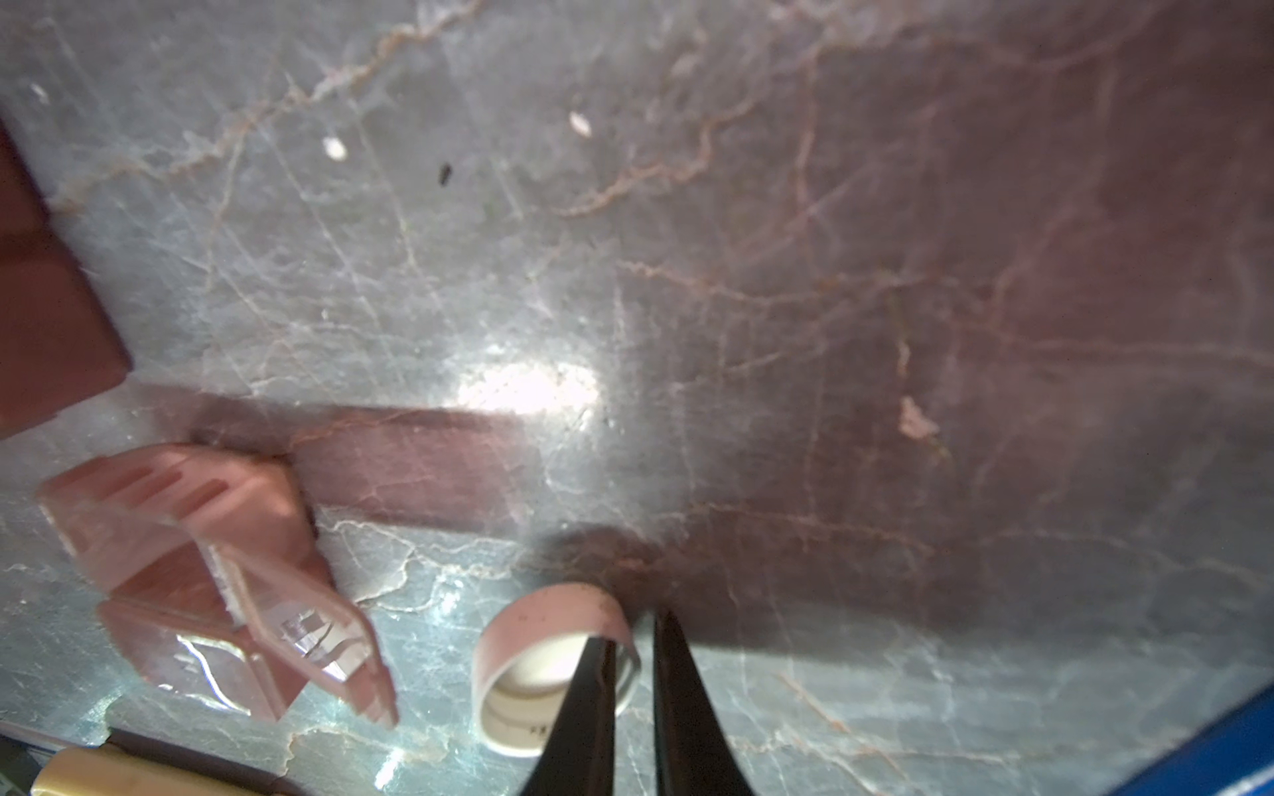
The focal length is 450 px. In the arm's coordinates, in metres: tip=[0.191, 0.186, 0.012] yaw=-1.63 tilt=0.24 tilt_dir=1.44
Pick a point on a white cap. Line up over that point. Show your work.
White cap: at (528, 651)
Going straight down, the gripper lands at: (625, 642)
Error right in the picture ≈ -0.016 m
Error up in the picture ≈ 0.006 m (as if seen from straight overhead; perspective puts the point's pixel below the landing spot)
Picture right, in the arm's axes = (cos(yaw), sin(yaw)) = (cos(-1.63), sin(-1.63)) = (-0.059, -0.998)
Picture up, in the arm's axes = (-sin(yaw), cos(yaw)) = (0.998, -0.059)
Move = error right * picture right + error up * picture up = -0.016 * (-0.059, -0.998) + 0.006 * (0.998, -0.059) = (0.007, 0.016) m
Goal = tip + move = (0.191, 0.186) + (0.007, 0.016) = (0.198, 0.202) m
Distance to move = sqrt(0.007^2 + 0.016^2) = 0.017 m
Lined up already (within 0.02 m)? 0.017 < 0.02, so yes
